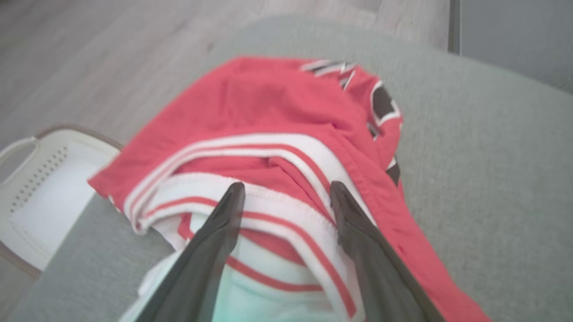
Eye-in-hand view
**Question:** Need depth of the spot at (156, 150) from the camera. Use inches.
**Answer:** 5.9 in

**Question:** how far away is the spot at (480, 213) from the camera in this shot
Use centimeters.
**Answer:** 15.0 cm

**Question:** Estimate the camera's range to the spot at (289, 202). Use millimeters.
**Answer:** 109 mm

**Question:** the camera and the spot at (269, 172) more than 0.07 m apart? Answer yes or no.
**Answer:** Yes

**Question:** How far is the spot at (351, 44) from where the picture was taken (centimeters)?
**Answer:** 23.3 cm

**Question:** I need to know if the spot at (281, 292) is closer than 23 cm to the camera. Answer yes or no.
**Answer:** Yes

